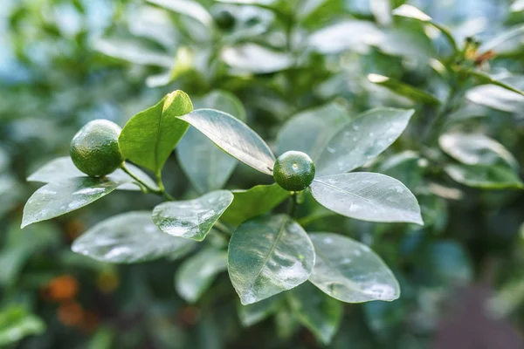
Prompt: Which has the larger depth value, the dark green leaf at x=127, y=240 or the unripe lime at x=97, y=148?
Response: the dark green leaf

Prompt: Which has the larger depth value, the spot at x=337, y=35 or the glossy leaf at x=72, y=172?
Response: the spot at x=337, y=35

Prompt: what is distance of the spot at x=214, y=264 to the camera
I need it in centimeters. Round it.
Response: 41 cm

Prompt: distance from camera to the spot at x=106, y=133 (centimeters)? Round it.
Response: 32 cm

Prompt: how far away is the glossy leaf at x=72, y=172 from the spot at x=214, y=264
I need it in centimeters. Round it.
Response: 11 cm

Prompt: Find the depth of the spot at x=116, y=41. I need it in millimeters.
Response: 475 mm

